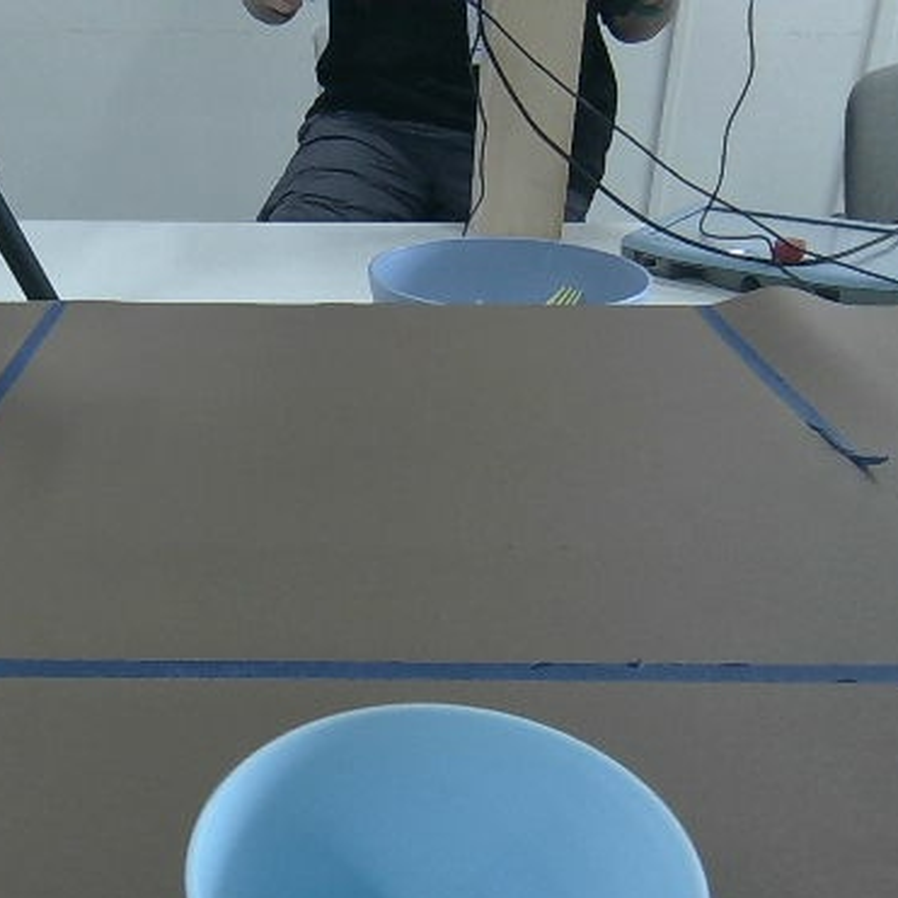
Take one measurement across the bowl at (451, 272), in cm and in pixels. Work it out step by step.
Real size ≈ 19.6 cm
Edge pixels: (369, 271), (645, 271)
Apparent size = 645 − 369 = 276 px
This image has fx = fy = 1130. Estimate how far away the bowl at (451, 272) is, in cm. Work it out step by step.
Depth = focal length × real size / apparent size = 1130 × 19.6 / 276 = 80.2 cm
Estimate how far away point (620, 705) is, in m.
0.34
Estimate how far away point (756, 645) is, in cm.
37.4
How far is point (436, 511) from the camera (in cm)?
45.8
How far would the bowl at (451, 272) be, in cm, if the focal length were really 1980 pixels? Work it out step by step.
Depth = focal length × real size / apparent size = 1980 × 19.6 / 276 = 140.6 cm
